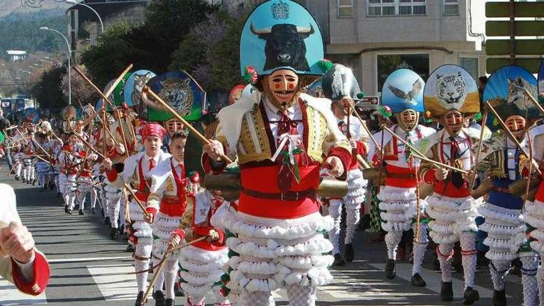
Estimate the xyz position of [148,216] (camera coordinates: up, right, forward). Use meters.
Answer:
(-0.58, -1.13, 10.54)

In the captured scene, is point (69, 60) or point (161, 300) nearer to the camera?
point (161, 300)

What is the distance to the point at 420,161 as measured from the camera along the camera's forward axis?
12594 millimetres

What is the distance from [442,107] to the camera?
11836 millimetres

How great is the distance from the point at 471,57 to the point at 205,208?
34.6 meters

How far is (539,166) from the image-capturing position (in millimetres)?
9070

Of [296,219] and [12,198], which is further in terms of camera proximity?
[296,219]

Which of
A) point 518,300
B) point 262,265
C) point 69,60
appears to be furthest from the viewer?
point 69,60

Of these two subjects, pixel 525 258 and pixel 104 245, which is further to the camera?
pixel 104 245

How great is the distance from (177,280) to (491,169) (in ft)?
10.8

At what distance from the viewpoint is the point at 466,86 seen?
12.0 metres

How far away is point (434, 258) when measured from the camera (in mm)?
14258

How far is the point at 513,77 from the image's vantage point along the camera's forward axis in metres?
11.0

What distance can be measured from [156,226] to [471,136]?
10.4 ft

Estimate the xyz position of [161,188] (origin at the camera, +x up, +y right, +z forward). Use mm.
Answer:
(-338, -1042, 10898)

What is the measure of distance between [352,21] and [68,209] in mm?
20590

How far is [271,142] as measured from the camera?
7.38 meters

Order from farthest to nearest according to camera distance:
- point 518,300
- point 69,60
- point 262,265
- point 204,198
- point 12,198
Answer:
point 69,60 → point 518,300 → point 204,198 → point 262,265 → point 12,198

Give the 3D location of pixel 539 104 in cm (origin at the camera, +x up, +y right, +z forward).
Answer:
(38, 213, 919)

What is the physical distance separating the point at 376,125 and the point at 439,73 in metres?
6.92

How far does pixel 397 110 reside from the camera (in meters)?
13.5

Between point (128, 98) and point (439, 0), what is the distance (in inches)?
1010

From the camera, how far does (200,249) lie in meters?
9.38
